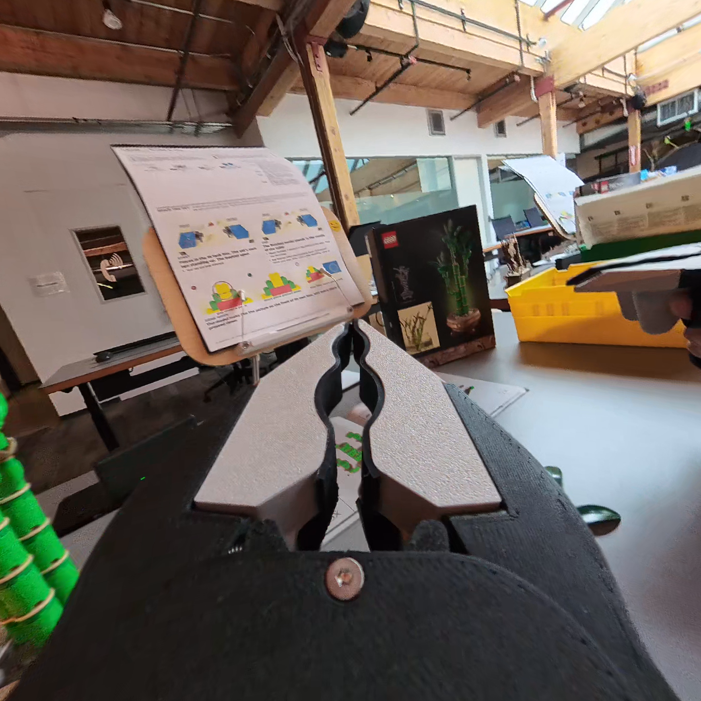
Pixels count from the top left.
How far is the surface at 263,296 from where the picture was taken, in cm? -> 52.2
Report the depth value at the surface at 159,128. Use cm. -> 378.2
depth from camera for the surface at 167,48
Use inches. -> 134.3
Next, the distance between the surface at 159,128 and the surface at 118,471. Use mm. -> 4711
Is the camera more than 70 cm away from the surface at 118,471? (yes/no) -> No.
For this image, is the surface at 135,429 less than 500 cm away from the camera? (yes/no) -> Yes.
